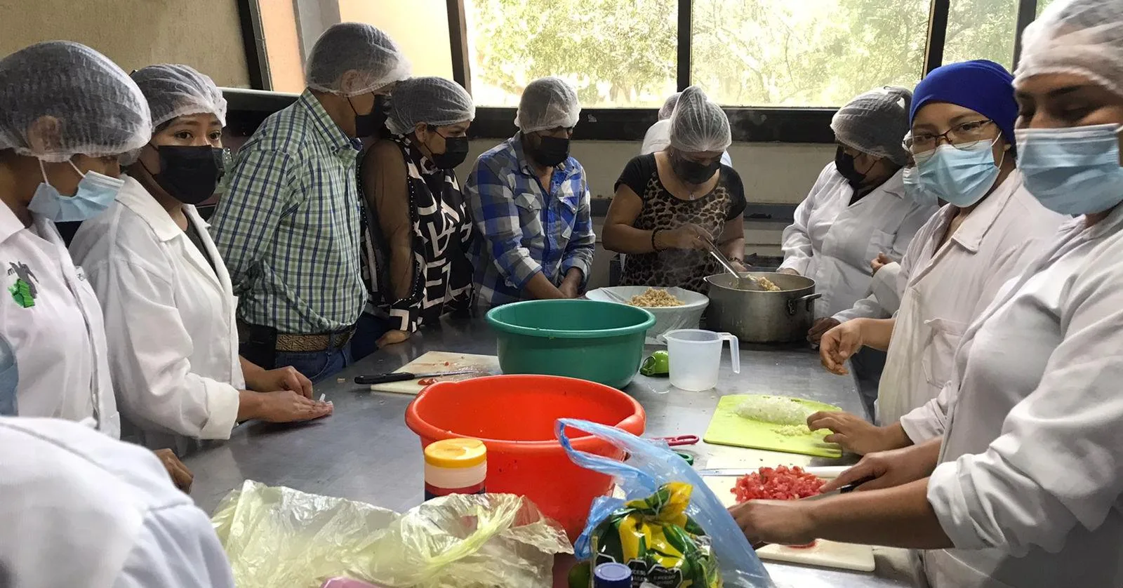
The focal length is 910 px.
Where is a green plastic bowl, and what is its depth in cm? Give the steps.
Pixel: (572, 339)
Edge pixels: (495, 332), (643, 344)
Apparent size = sqrt((643 - 495)**2 + (344 - 332)**2) = 148 px
Real size ~ 33.1 cm
Distance from the camera = focal length * real size / apparent size = 910 * 33.1 / 148 = 203.5 cm
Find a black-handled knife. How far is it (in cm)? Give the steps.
Pixel: (407, 376)
Edge pixels: (355, 380), (479, 370)
Apparent size = sqrt((479 - 355)**2 + (380 - 370)**2) = 124 px
Real size ~ 30.7 cm
Distance from the camera = focal length * real size / apparent size = 910 * 30.7 / 124 = 225.3 cm
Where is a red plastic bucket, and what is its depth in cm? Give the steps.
Pixel: (529, 436)
Edge pixels: (413, 402), (621, 458)
Apparent size = sqrt((621 - 413)**2 + (458 - 402)**2) = 215 px
Real size ~ 37.4 cm
Distance from the camera = focal length * real size / apparent size = 910 * 37.4 / 215 = 158.3 cm
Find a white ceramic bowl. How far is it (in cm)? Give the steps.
Pixel: (660, 313)
Edge pixels: (585, 293), (701, 316)
Apparent size = sqrt((701 - 585)**2 + (316 - 293)**2) = 118 px
Real size ~ 33.4 cm
Distance from the camera = focal length * real size / apparent size = 910 * 33.4 / 118 = 257.6 cm
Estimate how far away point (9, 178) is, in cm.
182.5
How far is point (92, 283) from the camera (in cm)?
187.4
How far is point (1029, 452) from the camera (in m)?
1.267
